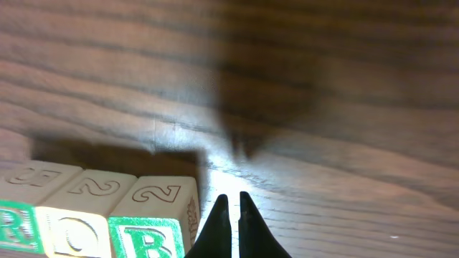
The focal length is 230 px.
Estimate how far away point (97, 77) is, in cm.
10.4
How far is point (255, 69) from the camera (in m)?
0.10
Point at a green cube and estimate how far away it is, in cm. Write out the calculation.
Location: (145, 236)
Edge pixels: (110, 237), (181, 237)
Apparent size = 181 - 110 = 71 px
True size ≈ 3.0 cm
Depth = focal length · true size / apparent size = 230 · 3.0 / 71 = 9.7 cm
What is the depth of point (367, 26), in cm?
8.8
